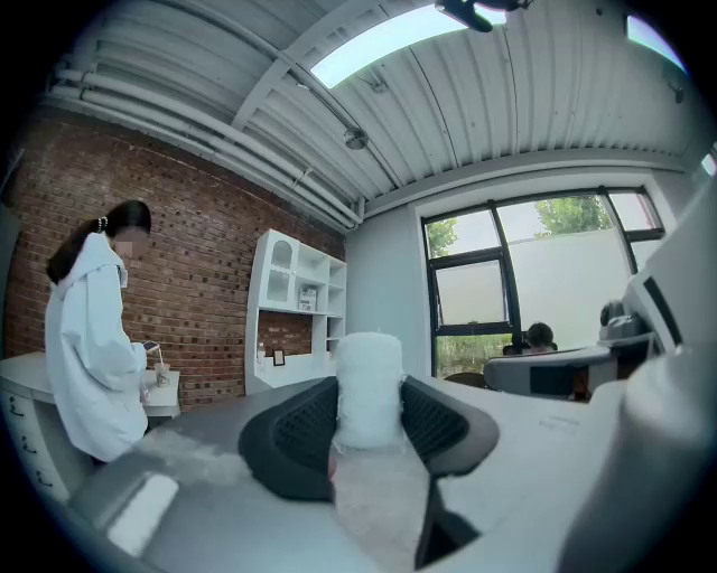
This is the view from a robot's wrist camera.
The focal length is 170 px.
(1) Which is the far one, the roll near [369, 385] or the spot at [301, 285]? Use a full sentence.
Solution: Between the roll near [369, 385] and the spot at [301, 285], the greater distance from the camera belongs to the spot at [301, 285].
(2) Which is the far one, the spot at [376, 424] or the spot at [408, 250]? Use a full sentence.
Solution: Between the spot at [376, 424] and the spot at [408, 250], the greater distance from the camera belongs to the spot at [408, 250].
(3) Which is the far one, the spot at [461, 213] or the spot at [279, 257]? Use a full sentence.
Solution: Between the spot at [461, 213] and the spot at [279, 257], the greater distance from the camera belongs to the spot at [461, 213].
